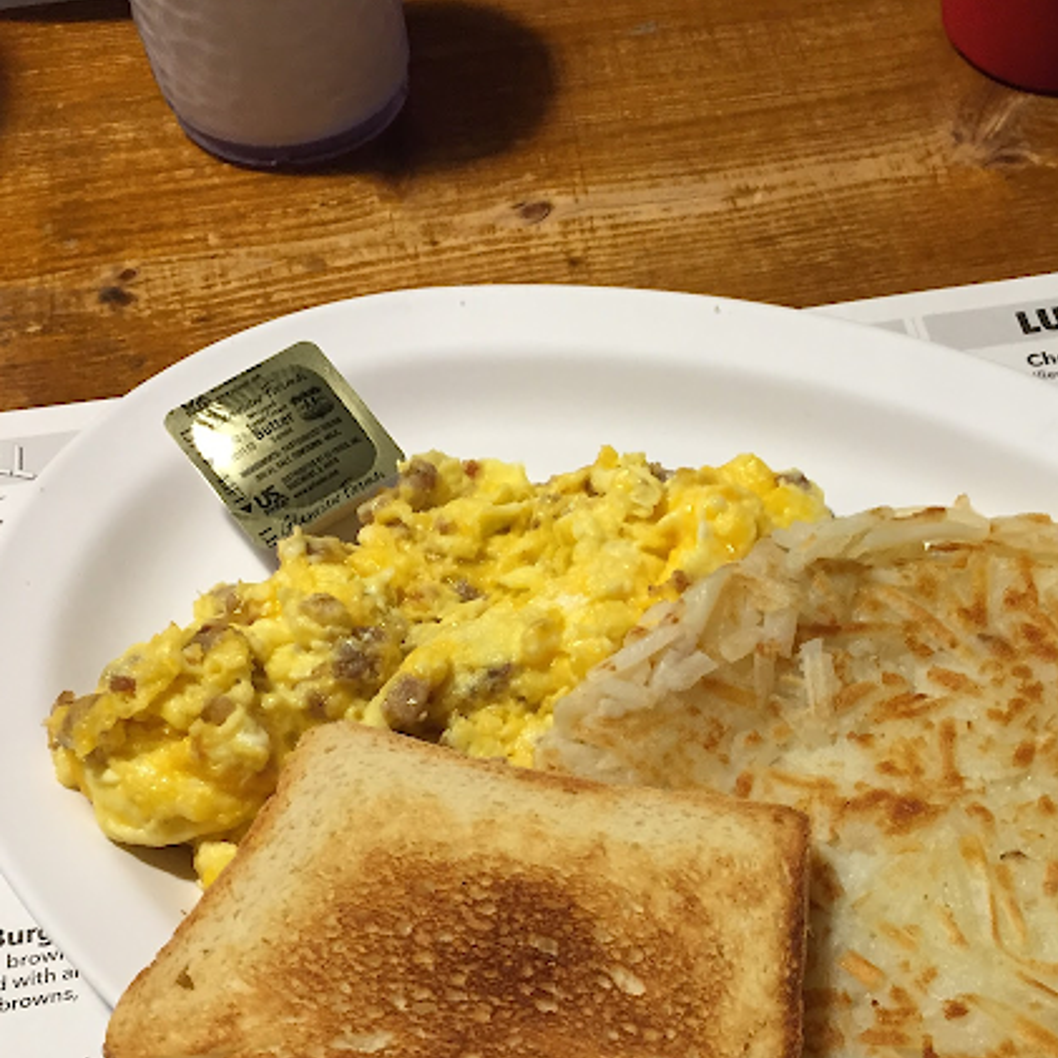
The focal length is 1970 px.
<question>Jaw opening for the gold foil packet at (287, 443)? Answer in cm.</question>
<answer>4.0 cm</answer>
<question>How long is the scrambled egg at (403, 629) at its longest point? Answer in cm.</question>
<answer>14.7 cm</answer>
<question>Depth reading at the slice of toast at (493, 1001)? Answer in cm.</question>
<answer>31.6 cm</answer>
